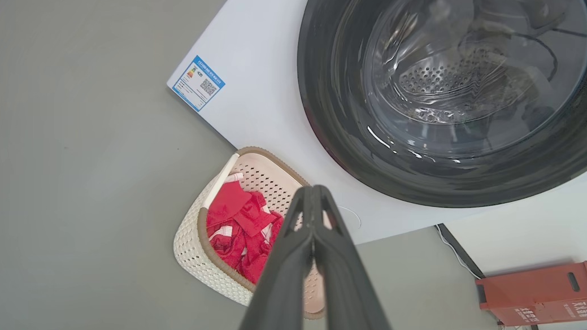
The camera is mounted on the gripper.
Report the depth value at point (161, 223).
Approx. 51.4cm.

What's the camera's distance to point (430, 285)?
Approx. 110.1cm.

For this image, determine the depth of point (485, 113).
Approx. 47.4cm.

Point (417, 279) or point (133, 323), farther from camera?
Point (417, 279).

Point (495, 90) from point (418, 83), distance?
Approx. 12.8cm.

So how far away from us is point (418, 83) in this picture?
Approx. 48.1cm.

